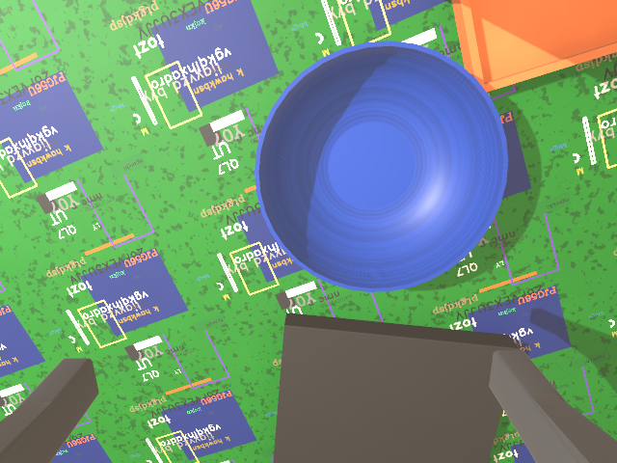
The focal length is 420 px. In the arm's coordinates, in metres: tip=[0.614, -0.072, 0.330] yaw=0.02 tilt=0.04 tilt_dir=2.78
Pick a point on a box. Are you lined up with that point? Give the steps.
Box: pixel (385, 393)
Spot straight below the gripper: (315, 182)
Error right in the image ≈ 0.059 m
Error up in the image ≈ -0.188 m
Image right, in the arm's axes = (cos(yaw), sin(yaw)) = (cos(0.02), sin(0.02)) = (1.000, 0.020)
Image up, in the arm's axes = (-sin(yaw), cos(yaw)) = (-0.020, 1.000)
Move = error right × image right + error up × image up = 0.059 × (1.000, 0.020) + (-0.188) × (-0.020, 1.000) = (0.063, -0.187) m
New position = tip + move = (0.614, -0.072) + (0.063, -0.187) = (0.677, -0.259) m
Length of the move = √(0.063² + (-0.187)²) = 0.197 m
Lined up (within 0.02 m)? 0.197 ≥ 0.02, so no
